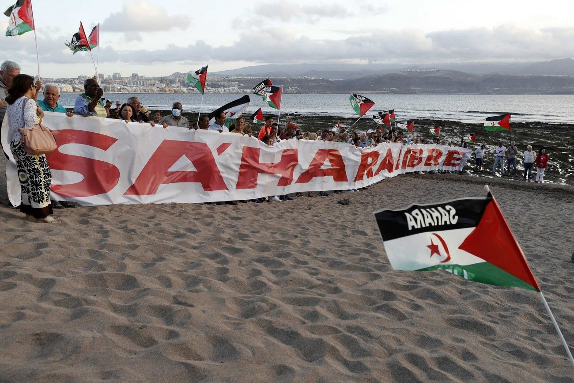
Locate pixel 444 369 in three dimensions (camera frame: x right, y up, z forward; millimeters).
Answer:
(1099, -1240, 3150)

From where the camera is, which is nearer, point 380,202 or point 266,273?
point 266,273

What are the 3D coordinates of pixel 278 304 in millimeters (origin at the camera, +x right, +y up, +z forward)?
(-76, -995, 3984)

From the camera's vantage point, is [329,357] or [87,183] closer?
[329,357]

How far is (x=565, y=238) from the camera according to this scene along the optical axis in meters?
8.88

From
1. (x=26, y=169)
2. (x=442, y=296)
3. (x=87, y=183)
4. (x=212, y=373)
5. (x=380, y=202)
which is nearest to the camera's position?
(x=212, y=373)

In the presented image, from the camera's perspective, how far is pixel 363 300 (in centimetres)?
432

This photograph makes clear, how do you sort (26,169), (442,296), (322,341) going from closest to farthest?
1. (322,341)
2. (442,296)
3. (26,169)

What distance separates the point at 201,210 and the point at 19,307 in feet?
15.4

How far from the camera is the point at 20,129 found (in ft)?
18.0

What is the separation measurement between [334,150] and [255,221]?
540cm

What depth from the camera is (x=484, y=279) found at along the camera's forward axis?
9.41 feet

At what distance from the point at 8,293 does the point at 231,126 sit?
23.1 feet

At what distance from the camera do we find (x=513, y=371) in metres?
3.20

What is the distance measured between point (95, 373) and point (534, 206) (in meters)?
13.8

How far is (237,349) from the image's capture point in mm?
3094

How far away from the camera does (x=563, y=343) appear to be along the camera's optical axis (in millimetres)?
2803

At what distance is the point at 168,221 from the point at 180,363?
4221mm

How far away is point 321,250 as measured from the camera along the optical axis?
6109 millimetres

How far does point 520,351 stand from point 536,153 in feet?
101

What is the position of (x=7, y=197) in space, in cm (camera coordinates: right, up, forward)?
(-428, -9, 689)

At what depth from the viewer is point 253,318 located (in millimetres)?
3645

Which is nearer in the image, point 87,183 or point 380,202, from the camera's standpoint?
point 87,183
